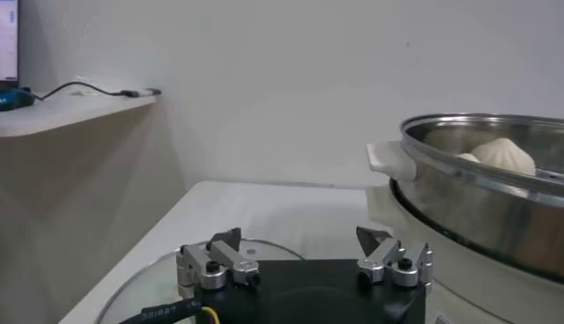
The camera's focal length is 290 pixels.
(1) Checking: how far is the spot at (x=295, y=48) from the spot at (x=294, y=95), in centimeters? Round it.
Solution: 10
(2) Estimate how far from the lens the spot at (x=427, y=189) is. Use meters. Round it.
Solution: 0.27
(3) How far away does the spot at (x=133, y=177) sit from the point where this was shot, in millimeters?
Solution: 759
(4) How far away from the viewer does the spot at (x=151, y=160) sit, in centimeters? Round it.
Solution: 74
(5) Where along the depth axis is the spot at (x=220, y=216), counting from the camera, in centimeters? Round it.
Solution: 57
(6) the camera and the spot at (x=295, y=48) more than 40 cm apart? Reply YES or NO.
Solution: YES
